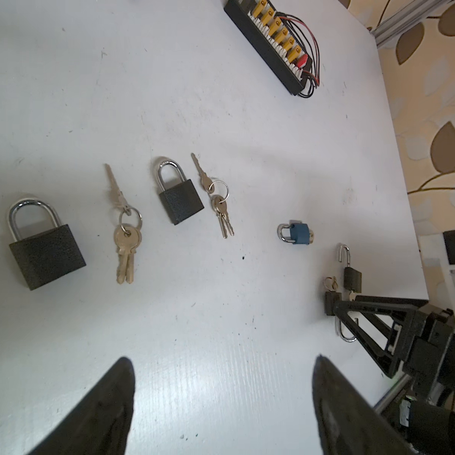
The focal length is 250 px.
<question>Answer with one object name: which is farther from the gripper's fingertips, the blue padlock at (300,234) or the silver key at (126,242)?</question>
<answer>the blue padlock</answer>
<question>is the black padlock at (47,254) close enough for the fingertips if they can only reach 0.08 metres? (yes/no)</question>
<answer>no</answer>
